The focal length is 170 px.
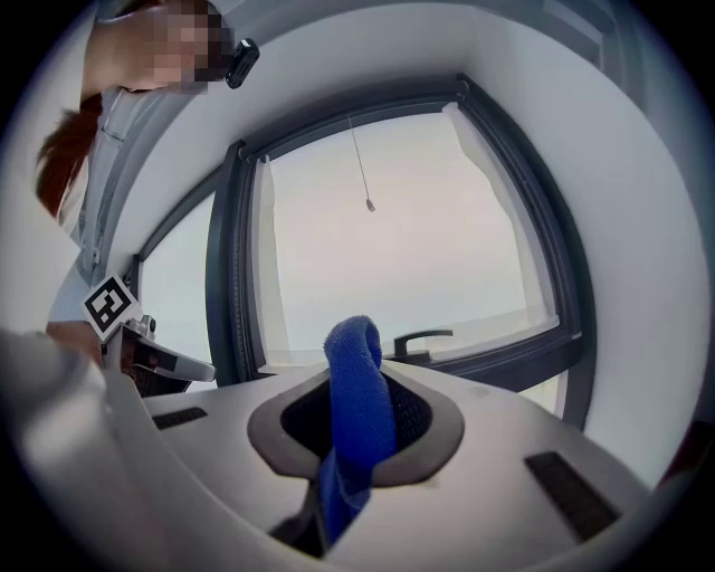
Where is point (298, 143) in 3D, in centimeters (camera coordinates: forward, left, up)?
(48.5, 22.1, 49.0)

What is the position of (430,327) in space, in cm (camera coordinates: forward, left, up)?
(35.3, -15.7, -10.6)

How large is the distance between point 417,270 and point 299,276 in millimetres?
305

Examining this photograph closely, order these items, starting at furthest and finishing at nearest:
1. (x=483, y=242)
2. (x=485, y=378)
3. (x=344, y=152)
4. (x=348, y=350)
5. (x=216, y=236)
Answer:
(x=344, y=152)
(x=216, y=236)
(x=483, y=242)
(x=485, y=378)
(x=348, y=350)

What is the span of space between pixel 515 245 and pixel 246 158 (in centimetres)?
89.7

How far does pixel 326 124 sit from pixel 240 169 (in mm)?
344

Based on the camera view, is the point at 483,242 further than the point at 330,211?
No

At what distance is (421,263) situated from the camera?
14.69 inches

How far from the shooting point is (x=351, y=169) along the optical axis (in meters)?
0.448

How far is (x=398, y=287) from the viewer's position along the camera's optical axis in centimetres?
38.1

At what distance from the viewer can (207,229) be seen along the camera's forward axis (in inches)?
22.00

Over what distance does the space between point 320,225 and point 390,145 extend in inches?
12.86

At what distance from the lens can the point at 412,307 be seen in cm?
36.8

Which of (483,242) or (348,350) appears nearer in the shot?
(348,350)

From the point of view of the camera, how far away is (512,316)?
1.011 ft

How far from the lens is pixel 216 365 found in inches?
14.15

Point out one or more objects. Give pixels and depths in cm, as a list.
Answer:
- blue cloth (352, 359): 7.4 cm

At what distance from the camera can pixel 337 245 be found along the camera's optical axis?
0.429 metres
